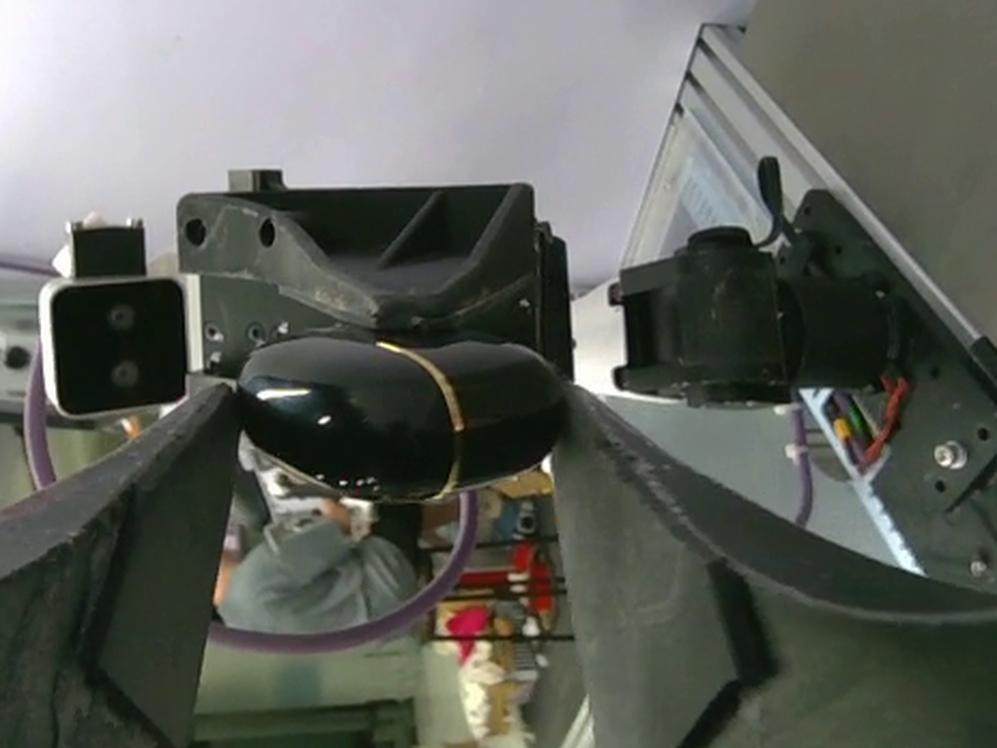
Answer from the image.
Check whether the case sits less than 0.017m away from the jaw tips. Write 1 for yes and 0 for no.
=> 0
